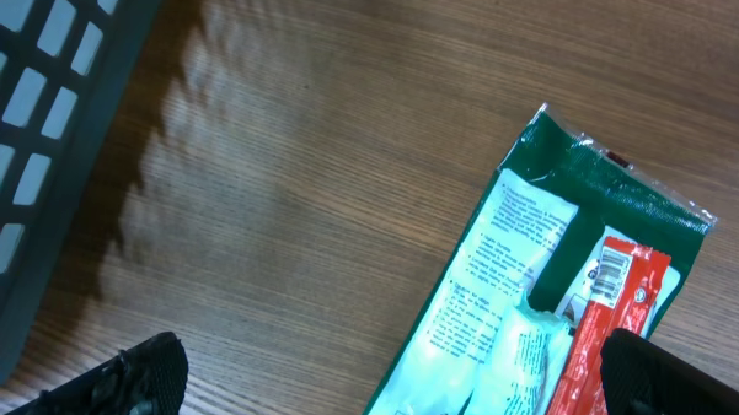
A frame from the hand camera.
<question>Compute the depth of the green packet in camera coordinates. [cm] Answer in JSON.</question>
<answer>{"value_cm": 24.5}</answer>
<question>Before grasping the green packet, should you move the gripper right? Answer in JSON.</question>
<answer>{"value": true}</answer>
